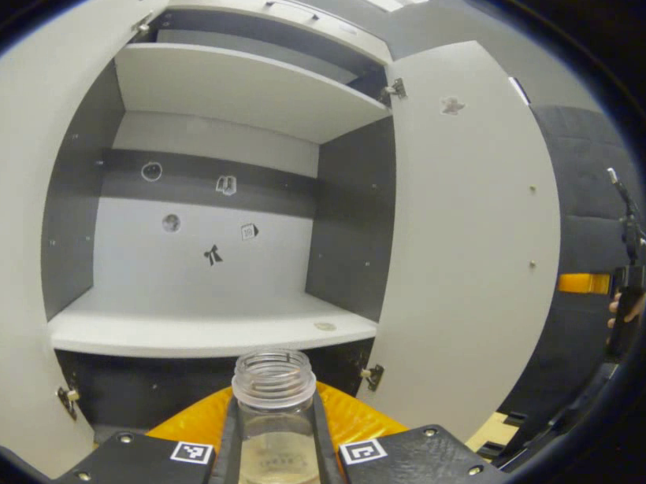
Taking depth into account, what's the distance between the point at (116,178) and the point at (177,75)?
[A] 15 in
[B] 30 in
[C] 21 in
[D] 11 in
Answer: [D] 11 in
I want to know how far the point at (418,115) is from the camera.
[A] 4 in
[B] 15 in
[C] 29 in
[D] 8 in
Answer: [B] 15 in
Hey, which is nearer the camera, the point at (243,419) or the point at (177,75)?
[A] the point at (243,419)
[B] the point at (177,75)
Answer: [A] the point at (243,419)
Is it the case that the point at (258,433) lies farther from the camera than the point at (326,93)?
[A] No
[B] Yes
Answer: [A] No
does the open cabinet at (213,316) exceed 26 in in distance from the camera
[A] No
[B] Yes
Answer: [A] No
